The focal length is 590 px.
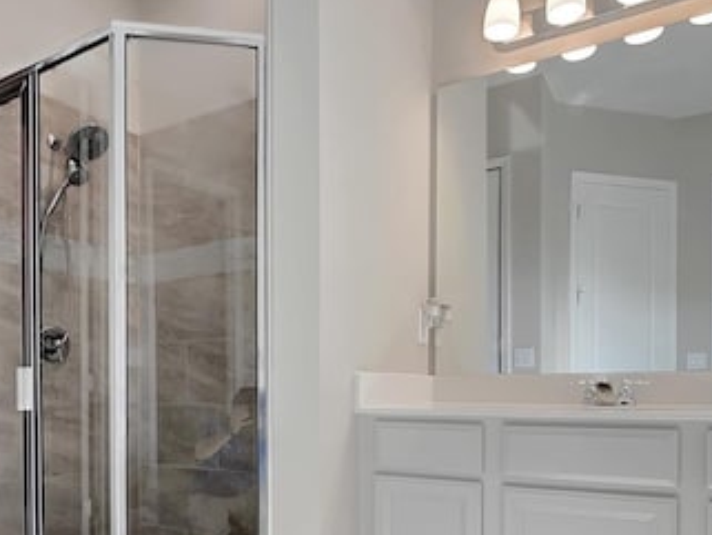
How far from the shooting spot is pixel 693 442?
4.41 feet

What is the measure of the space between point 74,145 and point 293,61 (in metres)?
0.86

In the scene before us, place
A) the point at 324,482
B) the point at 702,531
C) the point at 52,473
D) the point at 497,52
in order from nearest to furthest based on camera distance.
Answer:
the point at 702,531 → the point at 324,482 → the point at 52,473 → the point at 497,52

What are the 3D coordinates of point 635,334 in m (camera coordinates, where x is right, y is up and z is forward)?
(0.91, -0.23, 1.92)

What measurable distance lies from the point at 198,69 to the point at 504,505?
159cm

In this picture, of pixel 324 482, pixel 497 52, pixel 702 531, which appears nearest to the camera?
pixel 702 531

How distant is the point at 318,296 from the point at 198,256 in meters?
0.59

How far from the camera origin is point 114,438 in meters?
1.72

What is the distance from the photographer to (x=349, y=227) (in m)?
1.82

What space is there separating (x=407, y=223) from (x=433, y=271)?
254 millimetres

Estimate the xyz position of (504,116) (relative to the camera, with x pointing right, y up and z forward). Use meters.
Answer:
(0.55, 0.54, 2.27)

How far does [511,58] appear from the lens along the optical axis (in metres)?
2.31

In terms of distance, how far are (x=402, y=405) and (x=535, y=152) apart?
102 centimetres

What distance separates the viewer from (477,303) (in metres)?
2.19

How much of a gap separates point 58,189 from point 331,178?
1016mm

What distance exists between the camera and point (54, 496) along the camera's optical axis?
1926 millimetres

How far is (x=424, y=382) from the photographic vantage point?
2.18m

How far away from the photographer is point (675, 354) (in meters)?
1.85

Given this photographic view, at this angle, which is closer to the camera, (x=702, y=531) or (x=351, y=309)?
(x=702, y=531)

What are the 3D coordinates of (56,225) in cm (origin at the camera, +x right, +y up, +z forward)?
(-102, 13, 206)

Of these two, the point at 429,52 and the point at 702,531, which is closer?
the point at 702,531

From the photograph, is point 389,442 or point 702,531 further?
point 389,442

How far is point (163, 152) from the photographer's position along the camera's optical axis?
2.05 m
